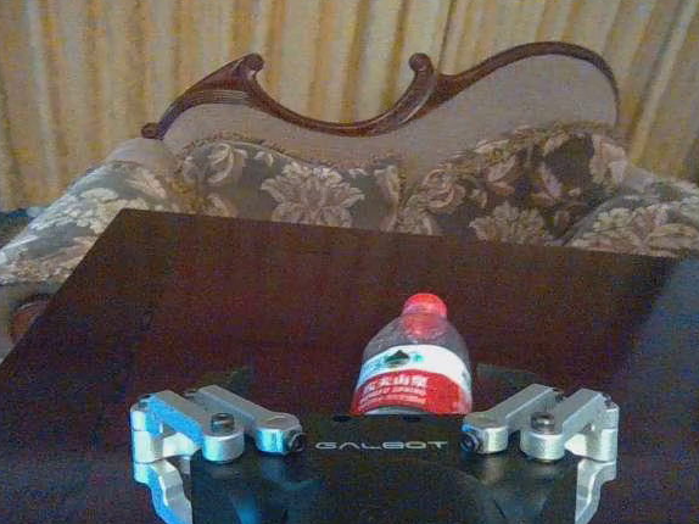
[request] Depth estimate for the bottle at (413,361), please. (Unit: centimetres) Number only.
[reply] 25.9
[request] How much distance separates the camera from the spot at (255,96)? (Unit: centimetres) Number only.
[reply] 158.2
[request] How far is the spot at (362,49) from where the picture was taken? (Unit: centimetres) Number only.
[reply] 204.6
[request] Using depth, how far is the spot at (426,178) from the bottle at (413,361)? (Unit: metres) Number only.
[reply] 1.345
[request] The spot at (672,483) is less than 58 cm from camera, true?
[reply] yes
